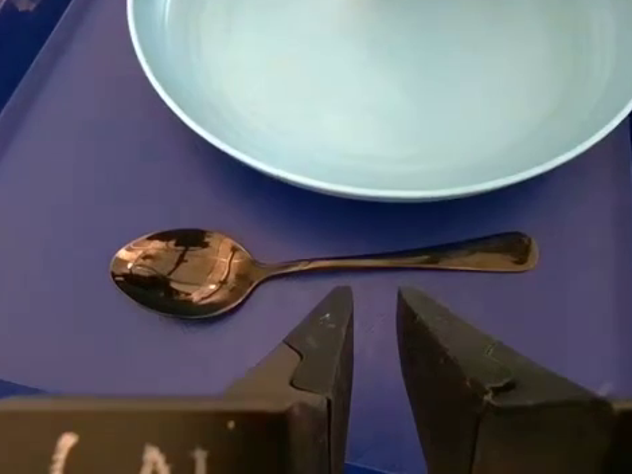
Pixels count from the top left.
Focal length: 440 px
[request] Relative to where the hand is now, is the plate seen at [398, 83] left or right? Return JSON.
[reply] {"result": "right"}
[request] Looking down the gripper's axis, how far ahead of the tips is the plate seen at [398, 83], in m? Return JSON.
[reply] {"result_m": 0.136}
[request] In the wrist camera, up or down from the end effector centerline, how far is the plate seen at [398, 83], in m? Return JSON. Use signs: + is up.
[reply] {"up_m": 0.053}
